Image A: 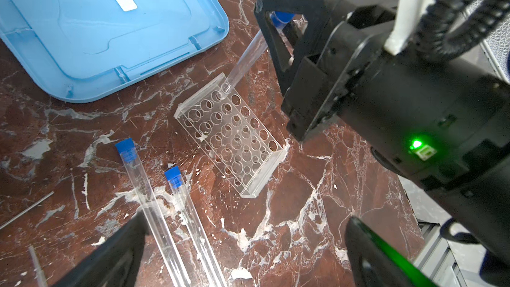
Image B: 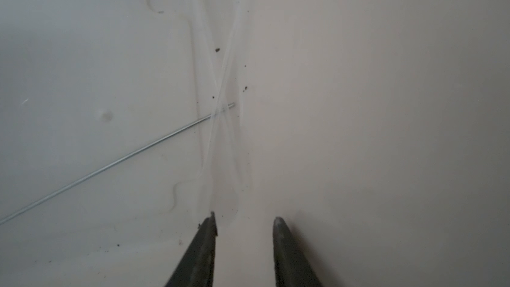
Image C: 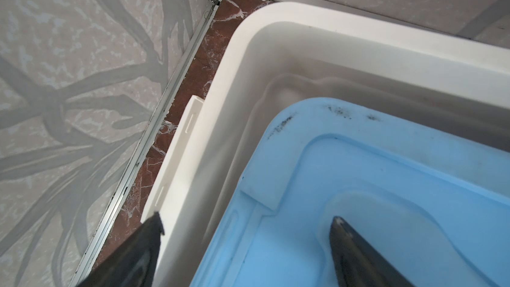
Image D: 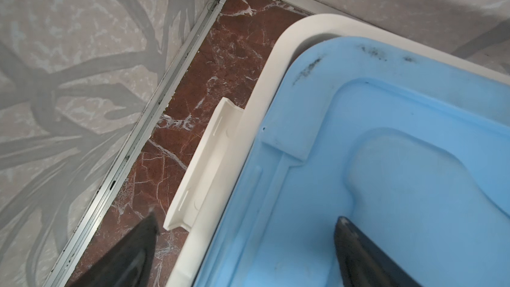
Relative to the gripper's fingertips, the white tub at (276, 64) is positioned 2 cm right, 6 cm up and 7 cm forward.
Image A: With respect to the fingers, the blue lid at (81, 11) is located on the left.
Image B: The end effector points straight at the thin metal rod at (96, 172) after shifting 9 cm left and 1 cm up.
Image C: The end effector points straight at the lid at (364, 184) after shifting 6 cm right and 1 cm up.
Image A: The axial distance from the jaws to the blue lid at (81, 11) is 20 cm.
